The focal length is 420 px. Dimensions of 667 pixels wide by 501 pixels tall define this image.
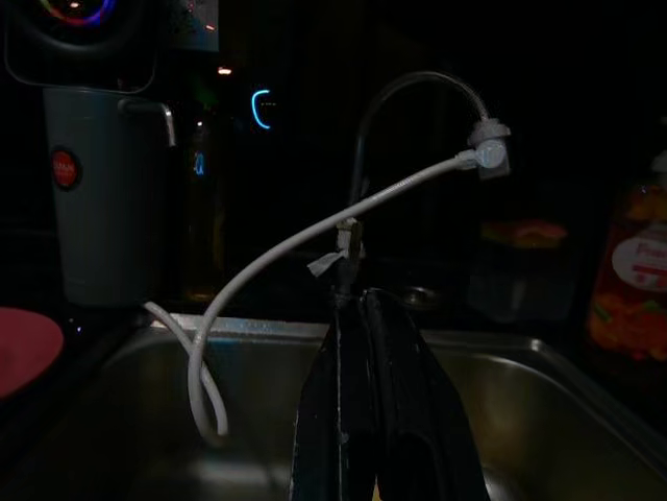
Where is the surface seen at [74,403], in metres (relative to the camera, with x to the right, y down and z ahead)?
(-0.228, 0.140, 0.374)

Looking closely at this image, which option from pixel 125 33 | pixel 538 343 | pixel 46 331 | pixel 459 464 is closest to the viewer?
pixel 459 464

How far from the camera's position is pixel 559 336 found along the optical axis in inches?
21.99

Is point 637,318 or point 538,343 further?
point 538,343

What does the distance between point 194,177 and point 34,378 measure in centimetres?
27.5

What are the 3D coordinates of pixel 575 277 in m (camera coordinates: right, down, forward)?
(0.335, 0.043, 0.573)

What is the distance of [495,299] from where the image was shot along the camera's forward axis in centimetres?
57.7

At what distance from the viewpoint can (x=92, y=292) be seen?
1.599 ft

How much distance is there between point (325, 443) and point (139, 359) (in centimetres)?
47.2

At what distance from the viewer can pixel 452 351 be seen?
1.772ft

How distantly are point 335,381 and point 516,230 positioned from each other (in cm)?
52.2

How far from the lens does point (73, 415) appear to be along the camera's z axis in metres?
0.370

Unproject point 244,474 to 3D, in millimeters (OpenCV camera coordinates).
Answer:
(-110, 289, 531)

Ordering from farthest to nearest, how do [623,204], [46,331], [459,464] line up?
1. [623,204]
2. [46,331]
3. [459,464]

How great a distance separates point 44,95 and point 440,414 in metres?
0.531

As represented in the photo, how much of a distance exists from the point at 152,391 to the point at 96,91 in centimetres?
33.3

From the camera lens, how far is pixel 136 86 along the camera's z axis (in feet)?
1.488

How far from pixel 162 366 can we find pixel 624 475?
1.580ft

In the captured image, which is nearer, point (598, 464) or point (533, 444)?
point (598, 464)

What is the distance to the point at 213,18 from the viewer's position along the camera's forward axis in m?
0.549

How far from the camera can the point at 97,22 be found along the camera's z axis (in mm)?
429

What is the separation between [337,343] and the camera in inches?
3.22

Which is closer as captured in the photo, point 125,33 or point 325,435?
point 325,435
